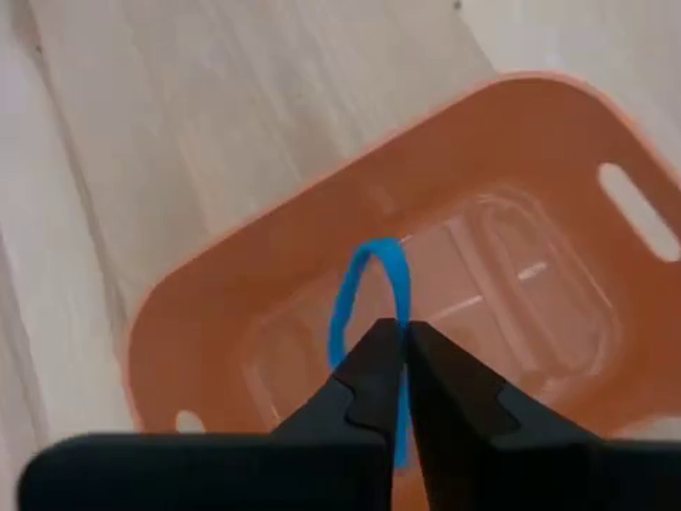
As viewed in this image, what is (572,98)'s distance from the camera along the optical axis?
12.4cm

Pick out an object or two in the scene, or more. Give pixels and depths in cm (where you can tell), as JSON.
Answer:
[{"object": "orange basket", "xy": [474, 270], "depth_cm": 17.1}, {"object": "blue rubber band", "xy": [368, 290]}]

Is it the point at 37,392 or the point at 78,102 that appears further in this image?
the point at 78,102

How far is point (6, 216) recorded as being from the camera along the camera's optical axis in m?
0.225

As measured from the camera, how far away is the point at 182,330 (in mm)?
147

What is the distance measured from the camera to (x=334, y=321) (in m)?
0.174

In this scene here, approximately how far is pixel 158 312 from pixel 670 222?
0.145 metres

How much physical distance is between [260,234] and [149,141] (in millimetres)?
114

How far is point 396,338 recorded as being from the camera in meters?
0.093

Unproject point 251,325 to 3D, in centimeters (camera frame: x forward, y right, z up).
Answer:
(18.1, -3.4, -2.7)

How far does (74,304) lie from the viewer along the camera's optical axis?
206mm

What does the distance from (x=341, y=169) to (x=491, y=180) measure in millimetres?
70

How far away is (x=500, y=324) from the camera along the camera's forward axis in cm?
16.4

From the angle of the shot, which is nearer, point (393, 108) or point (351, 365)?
point (351, 365)

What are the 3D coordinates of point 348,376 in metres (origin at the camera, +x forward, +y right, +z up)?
(0.074, 0.001, -0.020)

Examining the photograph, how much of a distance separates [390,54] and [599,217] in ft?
0.373

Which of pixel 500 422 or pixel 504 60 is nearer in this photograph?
pixel 500 422

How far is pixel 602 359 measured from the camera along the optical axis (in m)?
0.151
